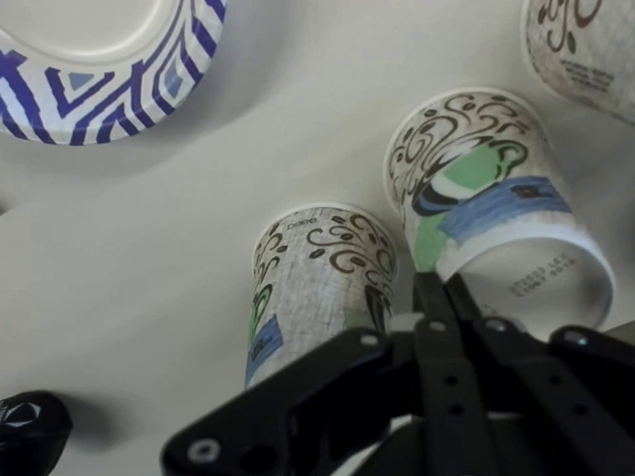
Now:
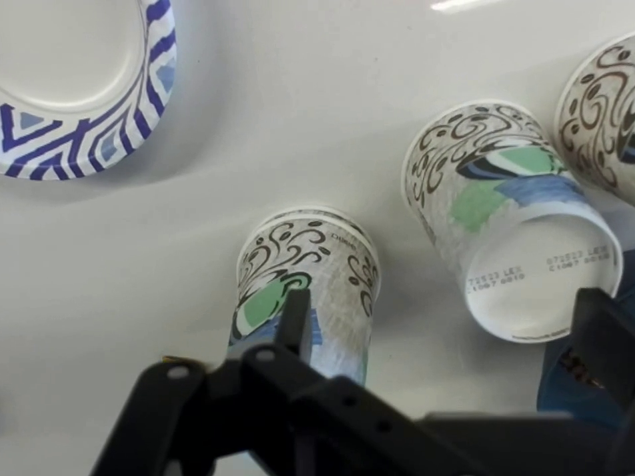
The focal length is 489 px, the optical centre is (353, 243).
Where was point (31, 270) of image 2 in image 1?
[124, 258]
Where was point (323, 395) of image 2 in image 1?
on the gripper
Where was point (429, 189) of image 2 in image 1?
[582, 24]
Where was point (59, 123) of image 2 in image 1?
[111, 74]
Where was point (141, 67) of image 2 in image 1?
out of view
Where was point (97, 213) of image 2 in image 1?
[176, 177]
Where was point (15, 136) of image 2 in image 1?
[69, 99]
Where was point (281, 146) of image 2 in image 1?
[366, 38]
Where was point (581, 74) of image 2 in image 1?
out of view
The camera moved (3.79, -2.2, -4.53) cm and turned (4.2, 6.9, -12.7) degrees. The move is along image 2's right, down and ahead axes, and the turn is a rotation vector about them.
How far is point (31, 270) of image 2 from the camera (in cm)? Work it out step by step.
Match in image 1: (124, 258)
Lens distortion: small
Corrected for the turn = (124, 258) rotated by (-4.2, -6.9, 12.7) degrees = (46, 235)
Shift in y = 235 - 270 = -35 px
Pixels from centre = 235 - 243 = -8 px
Depth = (focal length * move down - pixels from centre * move ahead) / shift = (489 * (-2.2) - (-8) * (-4.53)) / (-35) = (-1075.8 - 36.24) / (-35) = -1112.04 / (-35) = 31.8 cm
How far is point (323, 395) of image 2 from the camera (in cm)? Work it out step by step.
Match in image 1: it moves with the camera, so can't triangulate
Depth: about 9.3 cm
